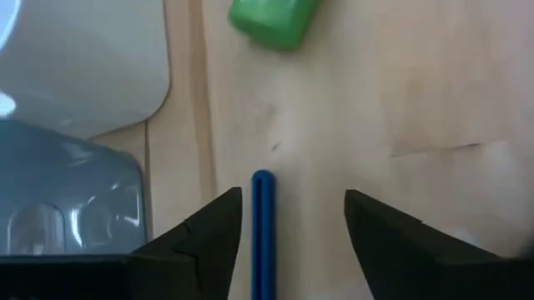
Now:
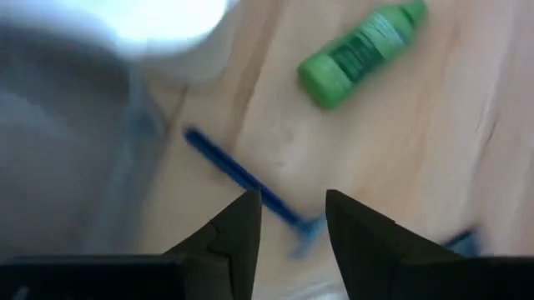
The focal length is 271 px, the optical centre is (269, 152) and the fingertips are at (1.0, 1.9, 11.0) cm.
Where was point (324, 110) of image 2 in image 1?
[291, 52]
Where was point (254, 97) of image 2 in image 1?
[212, 88]
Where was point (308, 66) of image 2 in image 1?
[238, 8]
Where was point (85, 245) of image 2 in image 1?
out of view
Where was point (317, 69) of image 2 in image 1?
[251, 6]
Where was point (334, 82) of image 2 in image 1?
[278, 10]
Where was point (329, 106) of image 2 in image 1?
[293, 45]
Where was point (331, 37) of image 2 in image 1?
out of view
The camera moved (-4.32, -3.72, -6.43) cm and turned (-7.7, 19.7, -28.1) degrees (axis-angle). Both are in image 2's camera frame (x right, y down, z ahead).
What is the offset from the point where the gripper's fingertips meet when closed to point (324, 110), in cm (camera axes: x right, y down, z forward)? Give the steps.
Same point in image 1: (291, 52)
Lens distortion: small
Corrected for the turn = (291, 52) rotated by (7.7, -19.7, 28.1) degrees = (256, 10)
Disparity in y = 10 − 110 = -100 px
Pixels from centre = 10 − 152 = -142 px
Depth = (focal length × move down − pixels from centre × move ahead) / disparity = (271 × (-3.72) − (-142) × (-6.43)) / (-100) = (-1008.12 − 913.06) / (-100) = -1921.18 / (-100) = 19.2 cm
Right of the camera = (x − centre x) × depth / focal length = (324 − 269) × 19.2 / 271 = 3.9 cm
Down from the camera = (y − centre y) × depth / focal length = (110 − 152) × 19.2 / 271 = -3.0 cm
Offset = (right, down, depth) − fingertips = (3.9, -3.0, 19.2) − (1.0, 1.9, 11.0) = (2.9, -4.9, 8.2) cm
Would closing now pinch that exact spot? no
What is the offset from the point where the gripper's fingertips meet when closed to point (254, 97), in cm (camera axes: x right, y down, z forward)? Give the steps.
Same point in image 1: (212, 88)
Lens distortion: small
Corrected for the turn = (212, 88) rotated by (7.7, -19.7, 28.1) degrees = (157, -10)
Disparity in y = -10 − 97 = -107 px
Pixels from centre = -10 − 152 = -162 px
Depth = (focal length × move down − pixels from centre × move ahead) / disparity = (271 × (-3.72) − (-162) × (-6.43)) / (-107) = (-1008.12 − 1041.66) / (-107) = -2049.78 / (-107) = 19.2 cm
Right of the camera = (x − centre x) × depth / focal length = (254 − 269) × 19.2 / 271 = -1.1 cm
Down from the camera = (y − centre y) × depth / focal length = (97 − 152) × 19.2 / 271 = -3.9 cm
Offset = (right, down, depth) − fingertips = (-1.1, -3.9, 19.2) − (1.0, 1.9, 11.0) = (-2.1, -5.8, 8.2) cm
Would closing now pinch that exact spot? no
